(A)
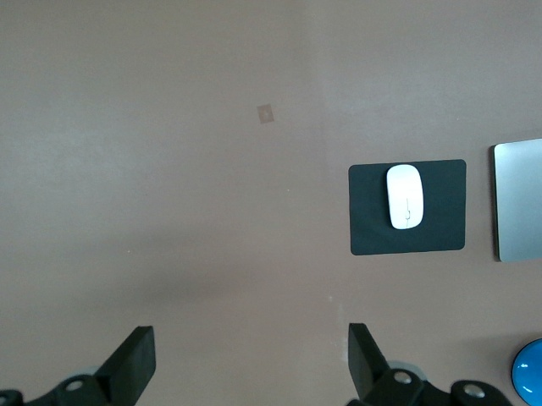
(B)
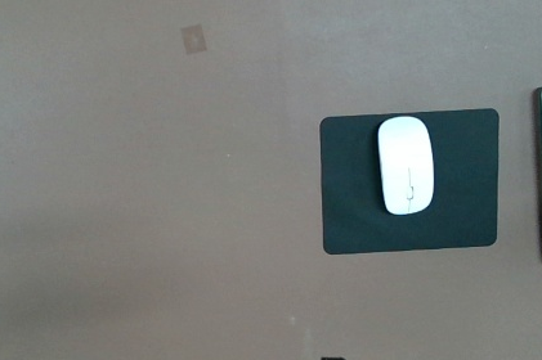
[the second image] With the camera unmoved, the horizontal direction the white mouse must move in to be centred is left.
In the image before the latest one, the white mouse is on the right.
